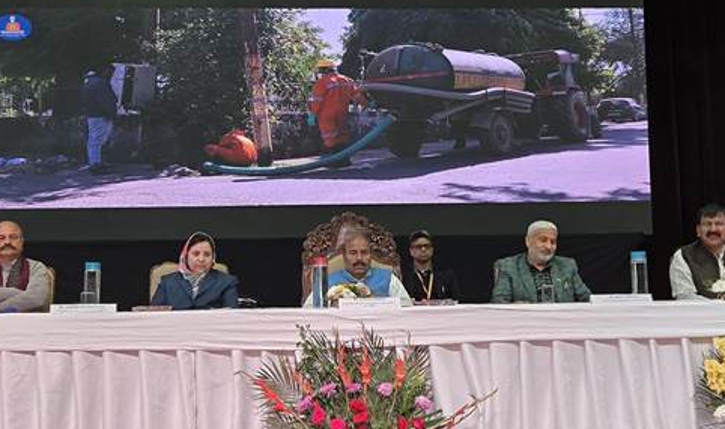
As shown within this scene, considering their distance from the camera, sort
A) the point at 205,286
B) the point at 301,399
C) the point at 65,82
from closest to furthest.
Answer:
the point at 301,399, the point at 205,286, the point at 65,82

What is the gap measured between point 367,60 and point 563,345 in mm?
3415

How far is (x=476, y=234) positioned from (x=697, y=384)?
2.97 metres

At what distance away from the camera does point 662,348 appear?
3.68 meters

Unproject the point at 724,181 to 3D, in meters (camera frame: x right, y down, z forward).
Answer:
(2.59, -0.24, 7.07)

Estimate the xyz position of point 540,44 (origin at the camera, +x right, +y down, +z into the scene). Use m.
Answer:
(1.22, -1.17, 6.72)

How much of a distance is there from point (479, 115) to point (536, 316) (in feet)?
10.7

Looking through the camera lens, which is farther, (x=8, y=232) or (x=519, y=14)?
(x=519, y=14)

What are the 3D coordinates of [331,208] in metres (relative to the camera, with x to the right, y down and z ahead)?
(-0.21, -0.04, 6.53)

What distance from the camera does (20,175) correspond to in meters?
6.28

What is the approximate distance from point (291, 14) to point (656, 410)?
390 centimetres

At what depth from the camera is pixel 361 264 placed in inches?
179

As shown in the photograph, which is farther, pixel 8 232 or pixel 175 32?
pixel 175 32

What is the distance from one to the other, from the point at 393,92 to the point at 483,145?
0.71m

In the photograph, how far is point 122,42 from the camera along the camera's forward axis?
639cm

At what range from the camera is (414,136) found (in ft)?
21.7

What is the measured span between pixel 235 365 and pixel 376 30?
364 cm

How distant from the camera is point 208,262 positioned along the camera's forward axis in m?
4.36

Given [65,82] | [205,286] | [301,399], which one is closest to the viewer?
[301,399]

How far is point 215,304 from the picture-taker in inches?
169

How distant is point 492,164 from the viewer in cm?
665

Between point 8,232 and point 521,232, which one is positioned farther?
point 521,232

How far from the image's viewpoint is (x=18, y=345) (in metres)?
3.39
